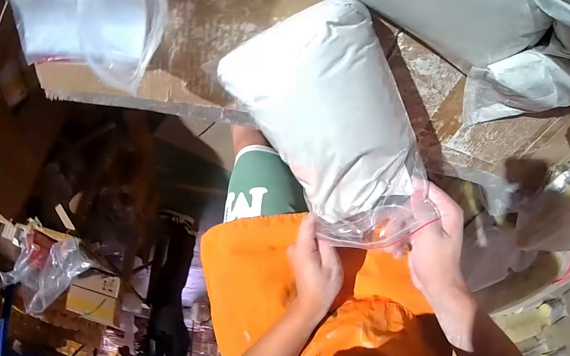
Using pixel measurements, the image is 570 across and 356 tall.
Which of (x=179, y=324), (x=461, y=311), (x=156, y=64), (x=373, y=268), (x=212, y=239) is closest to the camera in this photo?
(x=461, y=311)

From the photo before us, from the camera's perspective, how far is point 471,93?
0.917 ft

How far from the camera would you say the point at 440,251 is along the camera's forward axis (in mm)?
245

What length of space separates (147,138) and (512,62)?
4.552 ft

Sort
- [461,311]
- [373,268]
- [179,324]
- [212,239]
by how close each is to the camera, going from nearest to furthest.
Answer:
[461,311], [373,268], [212,239], [179,324]

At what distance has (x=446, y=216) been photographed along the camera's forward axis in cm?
26.1

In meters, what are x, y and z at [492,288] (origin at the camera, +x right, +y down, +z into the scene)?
(0.701, 0.380, 0.740)

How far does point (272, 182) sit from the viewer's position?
49.4 centimetres

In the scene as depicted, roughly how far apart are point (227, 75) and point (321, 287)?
0.268 metres

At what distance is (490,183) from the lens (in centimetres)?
43.3

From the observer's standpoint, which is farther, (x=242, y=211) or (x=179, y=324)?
(x=179, y=324)

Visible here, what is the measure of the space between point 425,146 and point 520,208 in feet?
1.380

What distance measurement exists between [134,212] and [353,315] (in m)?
1.447

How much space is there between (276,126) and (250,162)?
25.5 cm

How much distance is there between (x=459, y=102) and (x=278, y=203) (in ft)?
1.049

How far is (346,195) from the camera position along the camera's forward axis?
30.3 cm

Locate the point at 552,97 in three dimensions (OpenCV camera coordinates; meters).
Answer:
(0.312, -0.102, 0.219)

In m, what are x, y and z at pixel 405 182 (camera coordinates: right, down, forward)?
(0.131, 0.005, 0.294)

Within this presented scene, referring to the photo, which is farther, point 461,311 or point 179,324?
point 179,324

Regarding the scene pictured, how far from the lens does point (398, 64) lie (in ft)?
0.923

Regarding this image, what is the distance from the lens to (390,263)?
0.380 m

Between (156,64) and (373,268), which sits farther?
(373,268)

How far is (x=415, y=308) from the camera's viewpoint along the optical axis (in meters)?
0.380
